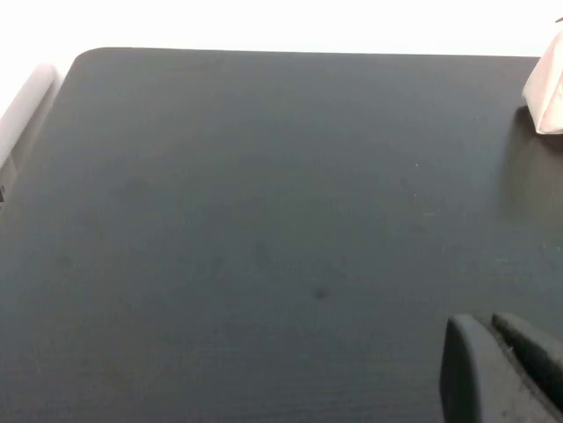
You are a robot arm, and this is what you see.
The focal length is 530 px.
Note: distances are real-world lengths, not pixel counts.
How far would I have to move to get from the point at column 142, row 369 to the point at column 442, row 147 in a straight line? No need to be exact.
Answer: 298mm
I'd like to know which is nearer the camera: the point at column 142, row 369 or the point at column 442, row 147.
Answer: the point at column 142, row 369
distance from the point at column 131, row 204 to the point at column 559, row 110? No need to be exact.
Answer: 357mm
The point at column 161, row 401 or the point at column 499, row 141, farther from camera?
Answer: the point at column 499, row 141
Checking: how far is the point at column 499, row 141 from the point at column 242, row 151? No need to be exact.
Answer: 218mm
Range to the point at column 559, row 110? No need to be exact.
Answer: 451mm
